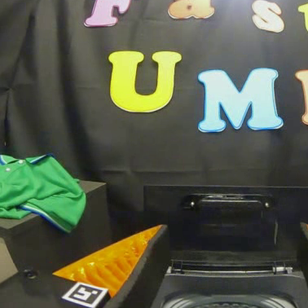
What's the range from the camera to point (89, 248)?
0.461 m
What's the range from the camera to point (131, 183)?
1.121 m
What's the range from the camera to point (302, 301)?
0.412 m
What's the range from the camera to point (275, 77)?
1.038 m
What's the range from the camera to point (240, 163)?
1.051 m
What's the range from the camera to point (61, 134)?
1.137 m
